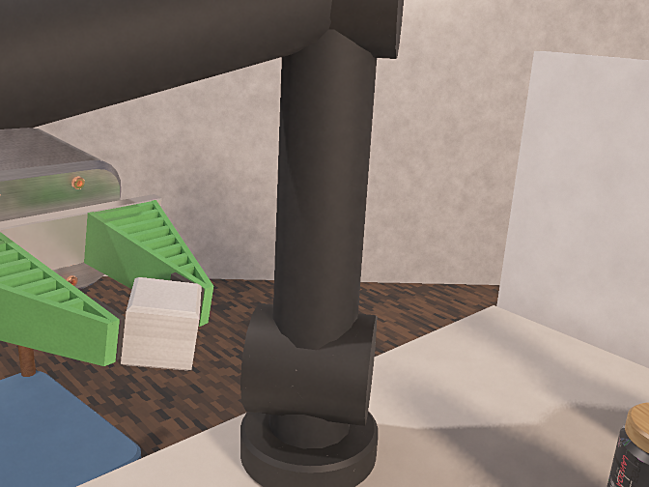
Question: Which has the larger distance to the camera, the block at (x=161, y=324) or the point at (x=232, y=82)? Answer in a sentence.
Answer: Of the two, the block at (x=161, y=324) and the point at (x=232, y=82), the farther is the point at (x=232, y=82).

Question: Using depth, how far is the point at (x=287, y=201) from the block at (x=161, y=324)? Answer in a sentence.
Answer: The direct distance between the point at (x=287, y=201) and the block at (x=161, y=324) works out to 0.331 m.

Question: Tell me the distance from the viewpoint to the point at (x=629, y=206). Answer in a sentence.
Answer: The range from the camera to the point at (x=629, y=206) is 0.830 m.

